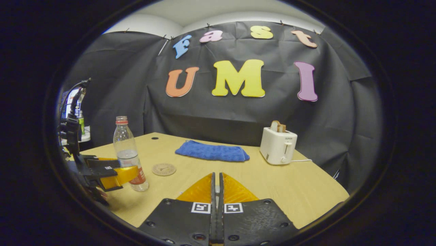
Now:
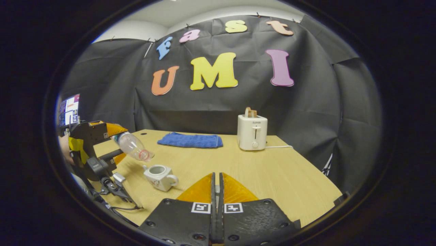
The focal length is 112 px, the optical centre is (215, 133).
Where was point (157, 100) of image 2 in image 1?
[171, 102]
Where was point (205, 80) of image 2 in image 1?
[229, 86]
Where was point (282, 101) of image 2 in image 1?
[305, 115]
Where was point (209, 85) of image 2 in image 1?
[234, 92]
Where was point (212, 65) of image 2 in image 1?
[237, 70]
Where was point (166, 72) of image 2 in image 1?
[183, 73]
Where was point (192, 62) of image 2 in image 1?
[215, 65]
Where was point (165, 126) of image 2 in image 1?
[179, 131]
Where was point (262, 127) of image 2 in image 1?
[292, 143]
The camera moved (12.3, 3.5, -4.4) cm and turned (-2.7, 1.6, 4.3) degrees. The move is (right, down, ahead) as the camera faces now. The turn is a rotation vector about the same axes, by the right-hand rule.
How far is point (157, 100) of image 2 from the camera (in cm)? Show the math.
In image 1: (171, 102)
Lens distortion: too large to triangulate
Estimated depth: about 94.1 cm
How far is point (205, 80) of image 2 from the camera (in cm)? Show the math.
In image 1: (229, 86)
Lens distortion: too large to triangulate
Estimated depth: about 73.8 cm
